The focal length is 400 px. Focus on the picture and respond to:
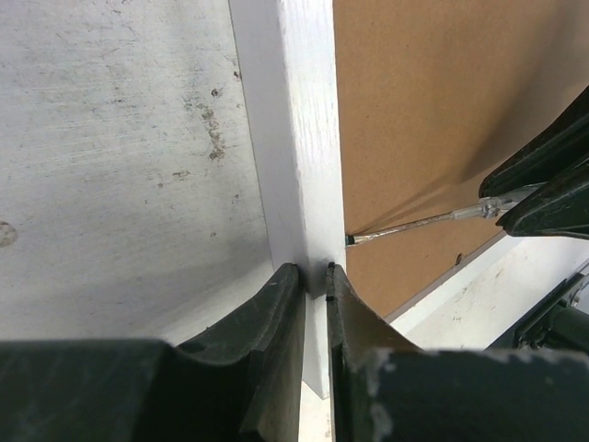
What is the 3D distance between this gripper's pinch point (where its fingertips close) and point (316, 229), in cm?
1.9

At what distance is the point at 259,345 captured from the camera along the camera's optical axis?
74 millimetres

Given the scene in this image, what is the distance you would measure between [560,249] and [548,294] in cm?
7.0

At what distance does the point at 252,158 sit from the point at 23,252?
7.1 centimetres

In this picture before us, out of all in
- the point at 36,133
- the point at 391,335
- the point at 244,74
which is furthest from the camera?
the point at 244,74

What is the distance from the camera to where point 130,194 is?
0.395ft

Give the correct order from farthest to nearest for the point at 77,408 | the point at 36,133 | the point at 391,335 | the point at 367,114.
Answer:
the point at 367,114 > the point at 36,133 > the point at 391,335 > the point at 77,408

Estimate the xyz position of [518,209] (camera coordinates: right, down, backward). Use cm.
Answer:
(9.7, -0.5, -16.4)

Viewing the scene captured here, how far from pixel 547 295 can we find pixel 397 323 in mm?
346

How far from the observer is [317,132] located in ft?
0.407

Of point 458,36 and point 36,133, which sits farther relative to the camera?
point 458,36

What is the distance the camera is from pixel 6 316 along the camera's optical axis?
11.2 centimetres

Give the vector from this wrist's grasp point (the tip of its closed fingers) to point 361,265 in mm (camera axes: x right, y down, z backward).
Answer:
(26, 4, -48)

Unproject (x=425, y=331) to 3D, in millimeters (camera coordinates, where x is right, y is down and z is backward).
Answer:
(95, 80, -280)

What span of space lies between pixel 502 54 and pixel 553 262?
32.2 cm

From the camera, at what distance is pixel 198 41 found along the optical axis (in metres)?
0.116

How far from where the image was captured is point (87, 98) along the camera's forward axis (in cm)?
10.5

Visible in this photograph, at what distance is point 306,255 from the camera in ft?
0.461

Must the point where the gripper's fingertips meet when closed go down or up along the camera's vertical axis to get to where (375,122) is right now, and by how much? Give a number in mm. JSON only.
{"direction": "up", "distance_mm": 60}

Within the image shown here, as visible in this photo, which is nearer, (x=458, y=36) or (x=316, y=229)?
(x=316, y=229)

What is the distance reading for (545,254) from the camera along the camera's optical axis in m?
0.394

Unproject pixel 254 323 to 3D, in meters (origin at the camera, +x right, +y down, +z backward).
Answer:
(-0.009, 0.023, -0.088)

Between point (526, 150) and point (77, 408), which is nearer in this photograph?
point (77, 408)

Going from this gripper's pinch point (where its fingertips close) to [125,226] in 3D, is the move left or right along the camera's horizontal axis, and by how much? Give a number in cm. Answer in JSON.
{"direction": "left", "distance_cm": 5.7}

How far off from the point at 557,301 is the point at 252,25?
527 mm

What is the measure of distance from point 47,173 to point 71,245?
21 millimetres

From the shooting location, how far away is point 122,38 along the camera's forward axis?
0.105 meters
